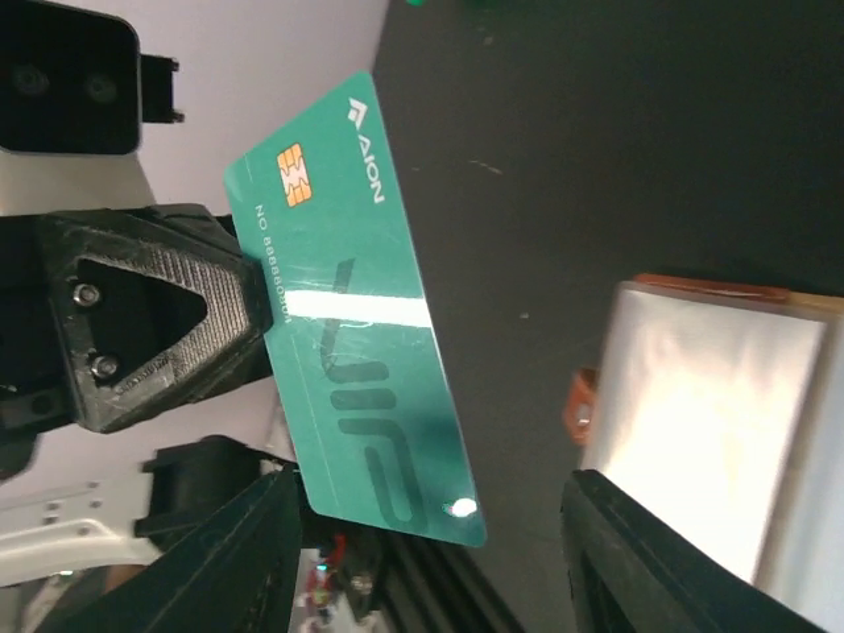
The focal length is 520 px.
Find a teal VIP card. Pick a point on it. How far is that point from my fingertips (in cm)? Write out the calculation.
Where the fingertips would meet: at (431, 497), depth ≈ 9.6 cm
Teal VIP card: at (318, 207), depth ≈ 10.1 cm
Forward = object depth − fingertip depth = 10.1 − 9.6 = 0.5 cm
Right of the fingertips ≈ -2.2 cm
Down from the fingertips ≈ -5.5 cm
Distance = √(forward² + right² + down²) = √(0.5² + (-2.2)² + (-5.5)²) = 5.9 cm
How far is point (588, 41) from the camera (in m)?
0.271
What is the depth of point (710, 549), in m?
0.165
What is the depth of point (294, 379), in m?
0.118
